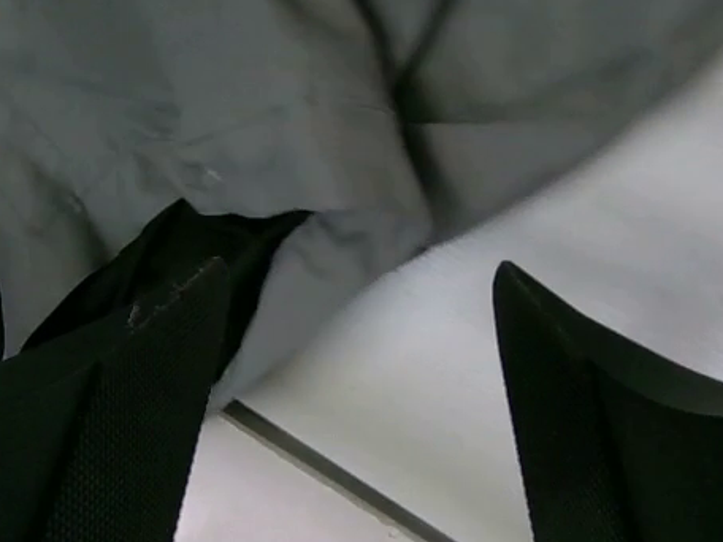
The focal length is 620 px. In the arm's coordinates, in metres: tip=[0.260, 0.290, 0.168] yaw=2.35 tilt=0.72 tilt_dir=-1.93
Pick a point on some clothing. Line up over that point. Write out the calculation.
Clothing: pixel (374, 26)
Spot straight below the gripper: (471, 175)
Offset right in the image ≈ -0.039 m
Offset up in the image ≈ 0.063 m
Image right, in the arm's axes = (cos(yaw), sin(yaw)) = (cos(2.35), sin(2.35)) = (-0.703, 0.711)
Image up, in the arm's axes = (-sin(yaw), cos(yaw)) = (-0.711, -0.703)
Move = offset right × image right + offset up × image up = -0.039 × (-0.703, 0.711) + 0.063 × (-0.711, -0.703) = (-0.017, -0.072) m
Goal = tip + move = (0.260, 0.290) + (-0.017, -0.072) = (0.243, 0.218) m
Distance to move = √((-0.017)² + (-0.072)²) = 0.074 m
Lined up before the move (within 0.02 m)? 0.074 ≥ 0.02, so no
